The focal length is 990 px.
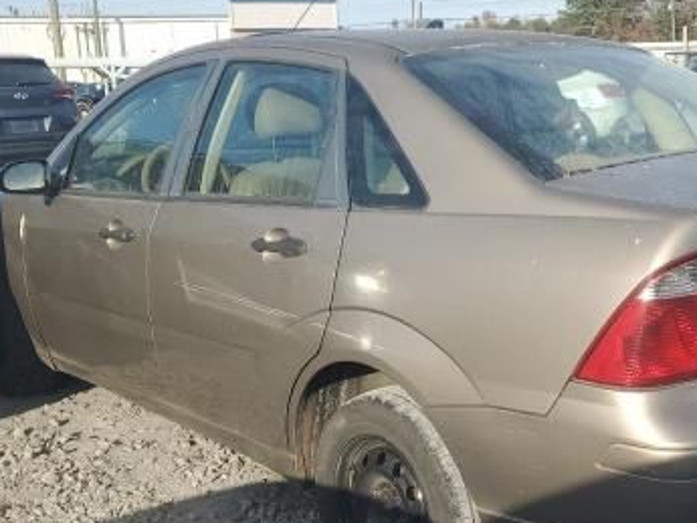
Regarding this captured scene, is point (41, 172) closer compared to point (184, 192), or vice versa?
point (184, 192)

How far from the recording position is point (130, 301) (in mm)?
3775

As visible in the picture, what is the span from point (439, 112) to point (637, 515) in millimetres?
1215

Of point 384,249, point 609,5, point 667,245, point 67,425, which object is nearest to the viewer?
point 667,245

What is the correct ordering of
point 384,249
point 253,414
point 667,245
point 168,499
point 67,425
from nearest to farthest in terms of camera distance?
1. point 667,245
2. point 384,249
3. point 253,414
4. point 168,499
5. point 67,425

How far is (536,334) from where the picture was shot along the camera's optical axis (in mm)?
2309

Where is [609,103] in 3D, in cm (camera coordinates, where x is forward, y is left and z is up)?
(302, -81, 49)

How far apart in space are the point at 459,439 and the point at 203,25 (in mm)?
44578

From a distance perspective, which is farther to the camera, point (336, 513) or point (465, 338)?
point (336, 513)

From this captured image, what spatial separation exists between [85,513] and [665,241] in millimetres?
2575

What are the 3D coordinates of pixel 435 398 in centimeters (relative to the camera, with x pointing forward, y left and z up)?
(255, -23, -36)

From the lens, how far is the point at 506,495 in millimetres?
2436

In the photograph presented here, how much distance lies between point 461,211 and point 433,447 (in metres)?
0.63

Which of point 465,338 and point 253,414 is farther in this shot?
point 253,414

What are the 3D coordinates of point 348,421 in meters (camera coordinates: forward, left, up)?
(2.85, 0.00, -0.46)

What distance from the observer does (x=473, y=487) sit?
8.30ft

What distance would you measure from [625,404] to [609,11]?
63156 millimetres

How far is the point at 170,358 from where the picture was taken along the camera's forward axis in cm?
361

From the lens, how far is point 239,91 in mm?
3468

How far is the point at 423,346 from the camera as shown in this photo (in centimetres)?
257

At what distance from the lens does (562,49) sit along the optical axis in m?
3.39

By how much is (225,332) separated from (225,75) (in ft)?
3.01

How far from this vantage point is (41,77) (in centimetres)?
1355
